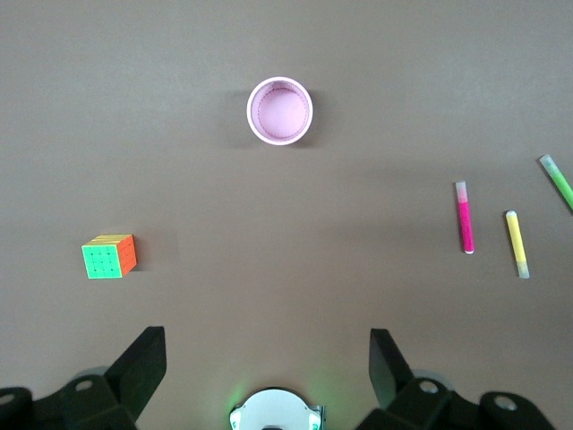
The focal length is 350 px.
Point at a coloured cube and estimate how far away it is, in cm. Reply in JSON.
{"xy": [108, 254], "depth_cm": 57.0}
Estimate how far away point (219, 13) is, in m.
0.525
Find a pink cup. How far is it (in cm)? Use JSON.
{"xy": [279, 107], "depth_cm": 55.3}
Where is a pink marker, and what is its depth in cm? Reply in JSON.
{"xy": [460, 185], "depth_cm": 58.5}
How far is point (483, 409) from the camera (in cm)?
9.5
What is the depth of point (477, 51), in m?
0.532
